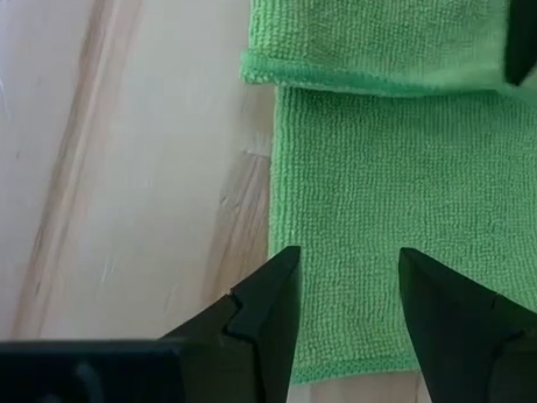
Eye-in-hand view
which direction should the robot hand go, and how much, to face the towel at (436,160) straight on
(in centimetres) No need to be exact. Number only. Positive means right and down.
[4, -2]
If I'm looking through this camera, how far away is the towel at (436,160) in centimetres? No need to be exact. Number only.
15
